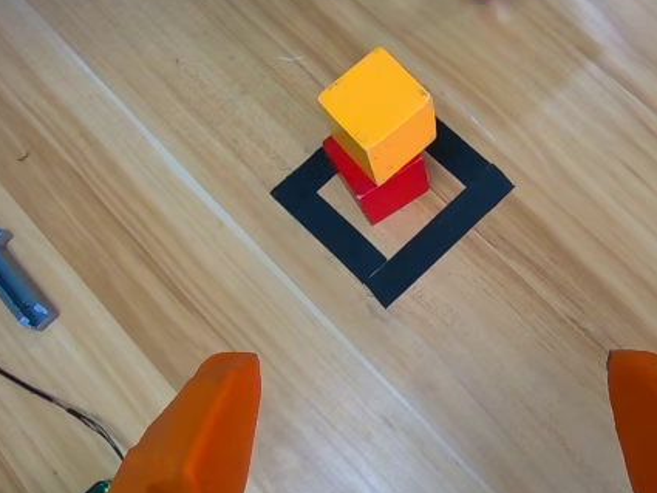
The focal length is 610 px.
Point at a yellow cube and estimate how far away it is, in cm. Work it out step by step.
Location: (382, 113)
Endpoints: (345, 72), (415, 155)
Size in pixels = sqrt((415 - 345)^2 + (155 - 72)^2) = 109 px
Real size ≈ 5.0 cm
Distance = focal length * real size / size in pixels = 610 * 5.0 / 109 = 28.0 cm
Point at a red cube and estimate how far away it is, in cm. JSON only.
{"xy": [385, 198], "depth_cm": 32.9}
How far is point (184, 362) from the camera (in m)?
0.348
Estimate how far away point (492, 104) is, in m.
0.358
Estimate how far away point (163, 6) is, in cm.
39.5
